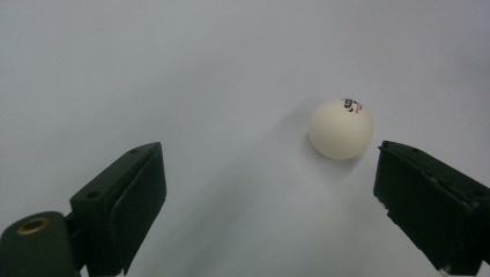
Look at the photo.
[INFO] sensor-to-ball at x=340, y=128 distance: 14.6 centimetres
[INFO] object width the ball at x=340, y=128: 3.7 centimetres
